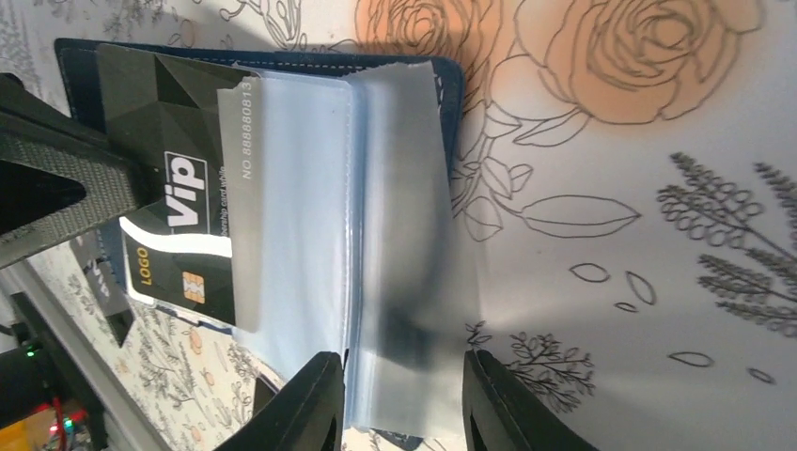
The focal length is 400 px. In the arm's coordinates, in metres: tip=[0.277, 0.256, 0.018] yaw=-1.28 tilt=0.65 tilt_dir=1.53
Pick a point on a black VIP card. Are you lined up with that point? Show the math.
Black VIP card: at (169, 160)
Spot straight below the gripper: (418, 364)
Gap right in the image ≈ -0.083 m
Gap up in the image ≈ 0.048 m
Image right, in the arm's axes = (cos(yaw), sin(yaw)) = (cos(-1.28), sin(-1.28)) = (0.287, -0.958)
Image up, in the arm's axes = (-sin(yaw), cos(yaw)) = (0.958, 0.287)
Move = gap right · image right + gap up · image up = -0.083 · (0.287, -0.958) + 0.048 · (0.958, 0.287) = (0.022, 0.093) m
New position = tip + move = (0.277, 0.256) + (0.022, 0.093) = (0.299, 0.349) m
Length of the move = √(0.022² + 0.093²) = 0.096 m
Lined up (within 0.02 m)? 0.096 ≥ 0.02, so no
